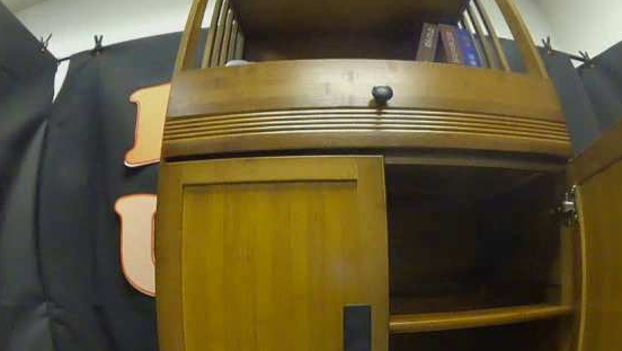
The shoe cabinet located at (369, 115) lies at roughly 0.453 m from the camera.
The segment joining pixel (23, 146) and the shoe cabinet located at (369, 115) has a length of 1.017 m.
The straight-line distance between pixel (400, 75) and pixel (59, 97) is 1.159 m.
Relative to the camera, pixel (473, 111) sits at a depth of 0.450 m.
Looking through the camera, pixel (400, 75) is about 0.476 m away.
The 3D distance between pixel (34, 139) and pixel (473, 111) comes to 1.172 m.
